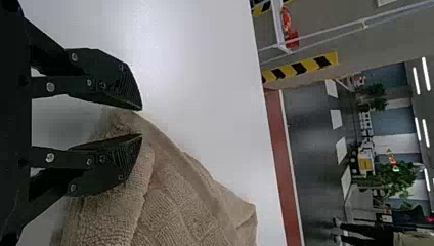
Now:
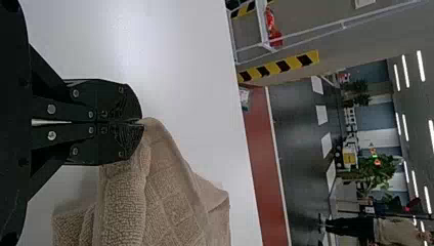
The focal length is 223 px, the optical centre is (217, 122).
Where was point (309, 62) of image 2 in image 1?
[327, 63]
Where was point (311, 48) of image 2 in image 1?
[329, 49]
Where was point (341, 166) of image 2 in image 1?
[356, 172]
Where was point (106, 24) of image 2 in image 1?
[122, 9]
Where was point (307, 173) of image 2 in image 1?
[322, 179]
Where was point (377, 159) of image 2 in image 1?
[395, 165]
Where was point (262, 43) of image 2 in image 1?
[278, 44]
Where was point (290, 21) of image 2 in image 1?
[306, 21]
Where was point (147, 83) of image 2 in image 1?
[167, 79]
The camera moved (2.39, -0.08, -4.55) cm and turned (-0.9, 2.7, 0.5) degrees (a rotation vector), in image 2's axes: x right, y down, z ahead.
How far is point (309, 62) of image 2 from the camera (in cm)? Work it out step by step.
Same point in image 1: (327, 63)
Lens distortion: small
With the camera's turn undone = (327, 63) rotated by (0.9, -2.7, -0.5) degrees = (314, 60)
Parallax in x = 314 − 309 = 5 px, too small to triangulate
Depth by eye ≈ 187.0 cm
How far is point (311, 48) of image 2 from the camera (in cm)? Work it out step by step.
Same point in image 1: (329, 49)
Lens distortion: small
With the camera's turn undone = (329, 49) rotated by (0.9, -2.7, -0.5) degrees = (316, 46)
Parallax in x = 316 − 311 = 5 px, too small to triangulate
Depth by eye ≈ 182.6 cm
